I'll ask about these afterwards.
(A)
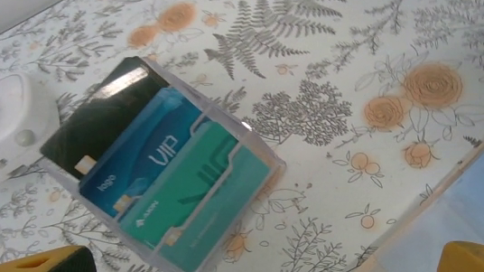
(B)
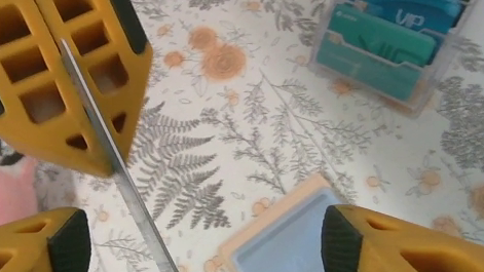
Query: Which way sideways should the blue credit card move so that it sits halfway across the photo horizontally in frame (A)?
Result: right
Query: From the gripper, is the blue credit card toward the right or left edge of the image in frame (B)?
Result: right
